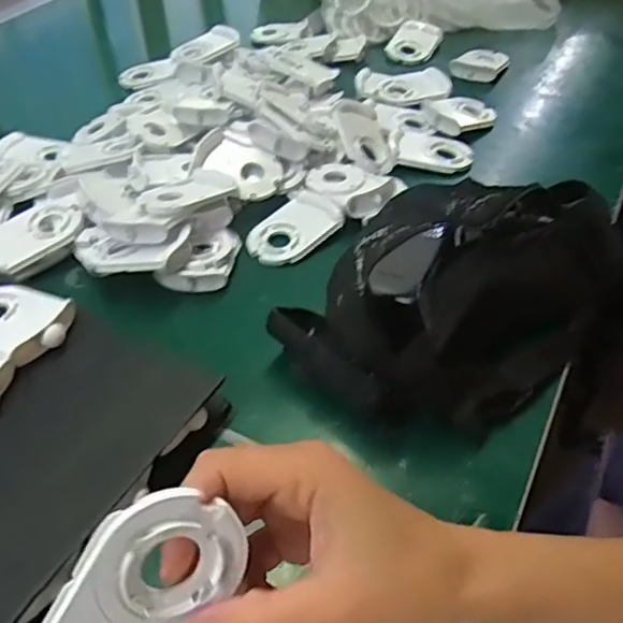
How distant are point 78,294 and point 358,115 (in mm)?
319

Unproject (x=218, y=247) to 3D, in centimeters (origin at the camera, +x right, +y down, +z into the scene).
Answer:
(-7.6, -5.2, 53.2)

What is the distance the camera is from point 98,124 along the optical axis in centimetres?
71.0

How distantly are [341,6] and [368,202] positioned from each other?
48.3cm

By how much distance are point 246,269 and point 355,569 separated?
1.138ft

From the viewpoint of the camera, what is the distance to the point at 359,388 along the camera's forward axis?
0.426 m

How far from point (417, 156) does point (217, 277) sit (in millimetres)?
260

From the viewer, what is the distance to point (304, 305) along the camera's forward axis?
0.490m

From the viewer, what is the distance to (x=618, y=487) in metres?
1.092

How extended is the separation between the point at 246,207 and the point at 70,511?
0.329 meters

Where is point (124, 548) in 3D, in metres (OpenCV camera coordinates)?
(-0.062, 0.078, 0.213)

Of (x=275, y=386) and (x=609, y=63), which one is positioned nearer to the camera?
(x=275, y=386)

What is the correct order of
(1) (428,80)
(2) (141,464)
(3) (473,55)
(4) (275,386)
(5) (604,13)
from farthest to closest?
(5) (604,13), (3) (473,55), (1) (428,80), (4) (275,386), (2) (141,464)

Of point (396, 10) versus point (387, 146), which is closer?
point (387, 146)

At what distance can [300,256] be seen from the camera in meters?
0.550

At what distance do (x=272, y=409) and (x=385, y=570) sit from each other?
0.216 m

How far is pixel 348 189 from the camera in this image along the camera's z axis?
1.931ft

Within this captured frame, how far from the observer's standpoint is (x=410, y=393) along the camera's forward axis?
41.5 cm

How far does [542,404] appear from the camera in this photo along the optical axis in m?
0.442

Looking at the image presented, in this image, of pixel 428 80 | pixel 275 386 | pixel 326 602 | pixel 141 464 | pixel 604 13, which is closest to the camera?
pixel 326 602

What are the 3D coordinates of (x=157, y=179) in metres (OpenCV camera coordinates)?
(-0.139, -0.118, 0.585)

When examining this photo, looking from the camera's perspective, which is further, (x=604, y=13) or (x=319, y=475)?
(x=604, y=13)

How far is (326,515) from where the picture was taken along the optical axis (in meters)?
0.237
